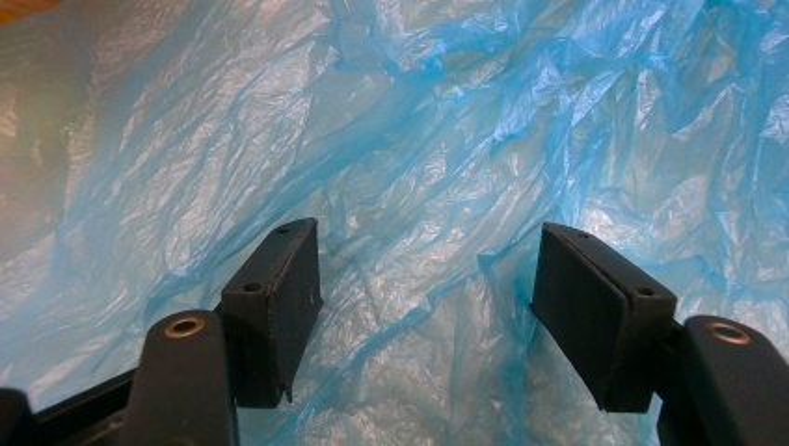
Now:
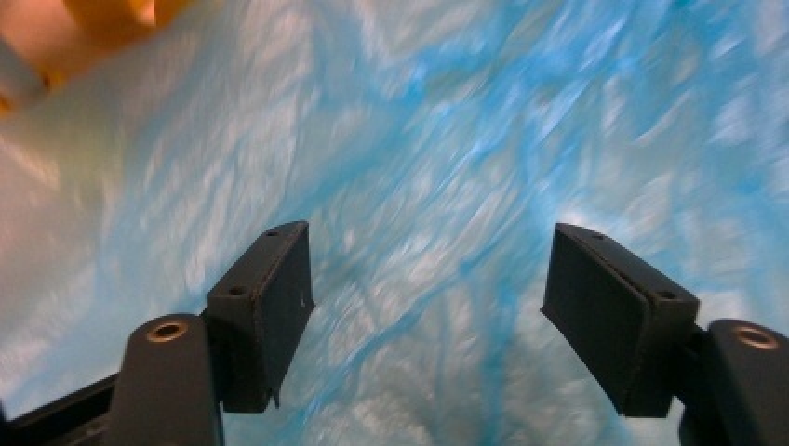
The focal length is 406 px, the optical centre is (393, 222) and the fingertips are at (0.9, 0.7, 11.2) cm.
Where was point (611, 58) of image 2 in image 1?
[644, 51]
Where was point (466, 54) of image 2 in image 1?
[489, 33]
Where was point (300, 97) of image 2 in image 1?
[313, 56]
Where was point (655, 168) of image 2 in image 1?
[690, 168]
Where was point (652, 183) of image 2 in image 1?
[686, 183]
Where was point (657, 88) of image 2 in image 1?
[690, 86]
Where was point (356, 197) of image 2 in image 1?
[362, 177]
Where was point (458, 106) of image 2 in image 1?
[476, 88]
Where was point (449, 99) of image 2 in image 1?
[466, 81]
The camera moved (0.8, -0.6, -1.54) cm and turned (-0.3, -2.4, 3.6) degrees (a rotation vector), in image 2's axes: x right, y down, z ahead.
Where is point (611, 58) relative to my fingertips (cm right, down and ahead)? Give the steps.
In image 1: (644, 51)
Lens distortion: small
Without the rotation = (644, 51) rotated by (0.3, 2.4, -3.6) degrees = (657, 27)
Parallax in x = 657 - 611 = 46 px
Pixels from centre = 657 - 393 = 264 px
Depth = (focal length × move right - pixels from centre × move ahead) / parallax = (406 × 0.8 - 264 × (-1.54)) / 46 = (324.8 - (-406.56)) / 46 = 731.36 / 46 = 15.9 cm
Right of the camera = (x - centre x) × depth / focal length = (611 - 393) × 15.9 / 406 = 8.5 cm
Down from the camera = (y - centre y) × depth / focal length = (58 - 222) × 15.9 / 406 = -6.4 cm
Offset = (right, down, depth) - fingertips = (8.5, -6.4, 15.9) - (0.9, 0.7, 11.2) = (7.6, -7.1, 4.7) cm
Between the fingers? no
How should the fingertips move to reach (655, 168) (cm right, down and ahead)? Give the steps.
In image 1: (690, 168)
Lens distortion: small
Without the rotation = (690, 168) rotated by (0.3, 2.4, -3.6) degrees = (713, 144)
Parallax in x = 713 - 655 = 58 px
Pixels from centre = 713 - 393 = 320 px
Depth = (focal length × move right - pixels from centre × move ahead) / parallax = (406 × 0.8 - 320 × (-1.54)) / 58 = (324.8 - (-492.8)) / 58 = 817.6 / 58 = 14.1 cm
Right of the camera = (x - centre x) × depth / focal length = (655 - 393) × 14.1 / 406 = 9.1 cm
Down from the camera = (y - centre y) × depth / focal length = (168 - 222) × 14.1 / 406 = -1.9 cm
Offset = (right, down, depth) - fingertips = (9.1, -1.9, 14.1) - (0.9, 0.7, 11.2) = (8.2, -2.6, 2.9) cm
Between the fingers? no
